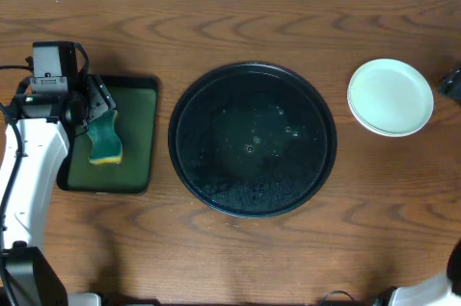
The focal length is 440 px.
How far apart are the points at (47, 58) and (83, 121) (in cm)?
16.1
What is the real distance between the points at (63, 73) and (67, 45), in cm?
4.1
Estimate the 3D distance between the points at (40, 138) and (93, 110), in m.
0.226
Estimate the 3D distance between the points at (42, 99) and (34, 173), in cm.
12.0
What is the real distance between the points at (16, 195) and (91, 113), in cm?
29.7
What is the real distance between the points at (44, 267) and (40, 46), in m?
0.310
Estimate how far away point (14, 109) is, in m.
0.552
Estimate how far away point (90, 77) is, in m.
0.728
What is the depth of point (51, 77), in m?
0.604
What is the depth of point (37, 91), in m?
0.607
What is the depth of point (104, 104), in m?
0.738
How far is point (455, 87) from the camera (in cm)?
74.4
